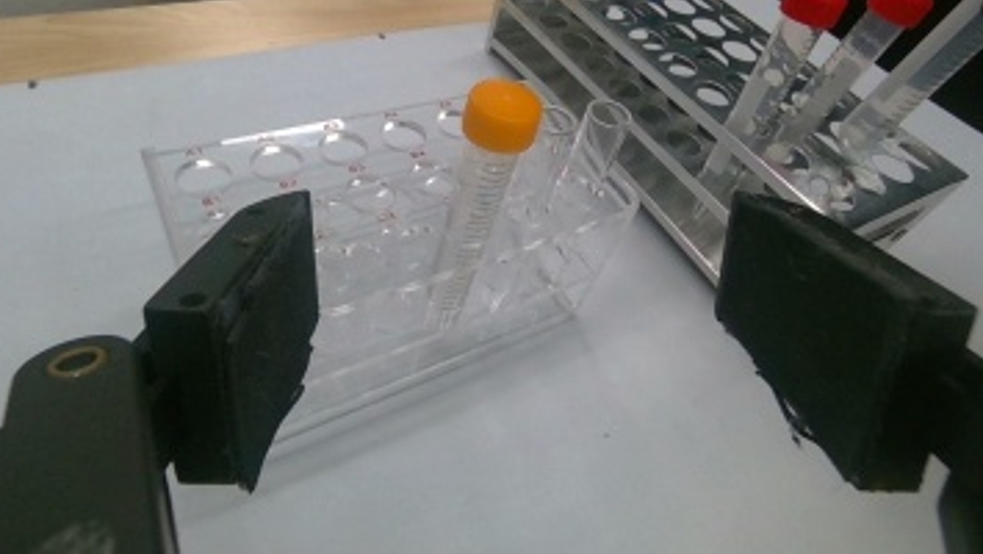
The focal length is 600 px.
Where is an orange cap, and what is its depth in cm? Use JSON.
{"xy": [502, 103], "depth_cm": 16.0}
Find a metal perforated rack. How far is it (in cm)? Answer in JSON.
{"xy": [613, 29], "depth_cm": 30.5}
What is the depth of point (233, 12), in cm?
42.4
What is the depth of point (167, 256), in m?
0.253
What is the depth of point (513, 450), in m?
0.222
